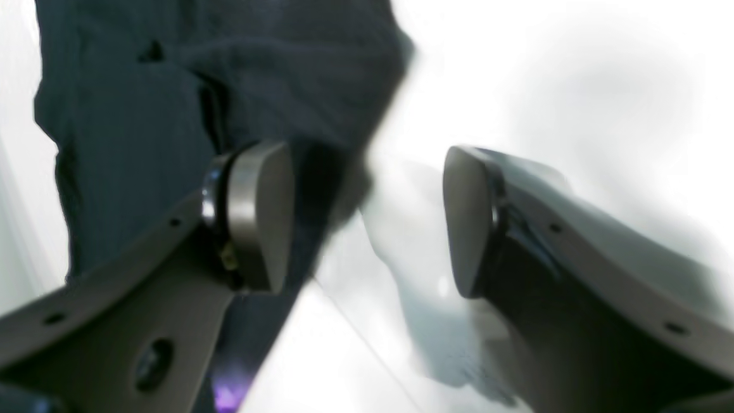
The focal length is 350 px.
Operator: What's the depth to point (x=270, y=75)?
Robot: Roughly 5.7 inches
Operator: Which is farther away in this picture, point (x=182, y=46) or point (x=426, y=285)?
Robot: Point (x=182, y=46)
Operator: Distance from camera: which is greater, point (x=44, y=75) or point (x=296, y=296)?
Robot: Point (x=44, y=75)
Operator: Please give distance of point (x=44, y=75) from point (x=426, y=285).
Robot: Roughly 19.2 inches
Operator: Distance from point (x=296, y=296) to point (x=182, y=46)?
Robot: Roughly 5.7 inches
Operator: Give the depth of point (x=547, y=142) relative to the camera.
Robot: Roughly 3.6 inches
Operator: What's the depth of point (x=575, y=154) in this frame?
Robot: Roughly 3.5 inches
Operator: Please compute the straight-line distance between point (x=575, y=154) and point (x=270, y=75).
Robot: Roughly 4.6 inches
